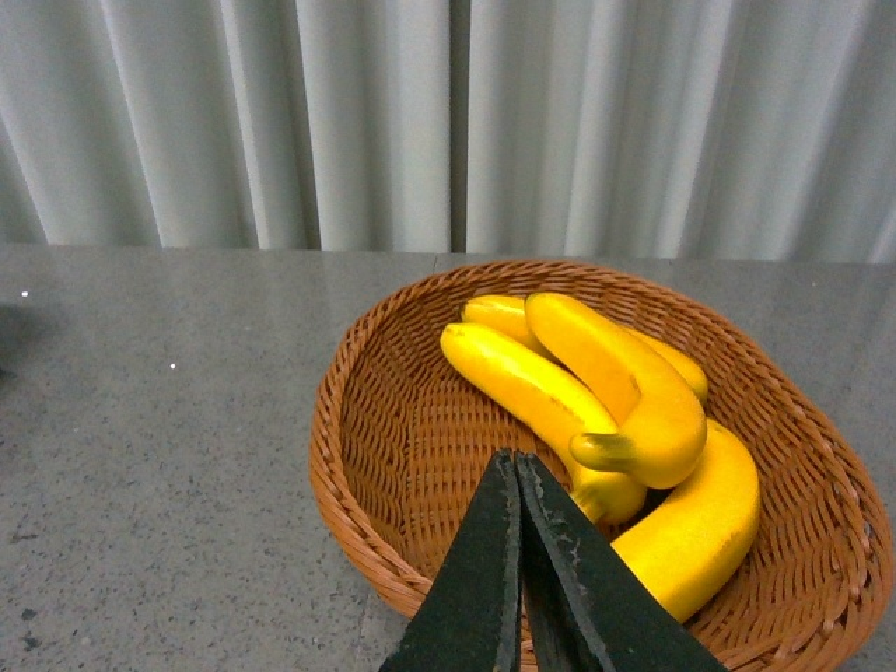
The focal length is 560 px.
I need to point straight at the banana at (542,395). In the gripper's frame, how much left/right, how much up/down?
4.8 cm to the right, then 12.8 cm down
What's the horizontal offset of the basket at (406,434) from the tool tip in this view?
3.5 cm to the left
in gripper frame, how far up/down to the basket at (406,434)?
16.0 cm down
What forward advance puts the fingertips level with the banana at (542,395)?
About 20.2 cm
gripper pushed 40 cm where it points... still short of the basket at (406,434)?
Nope
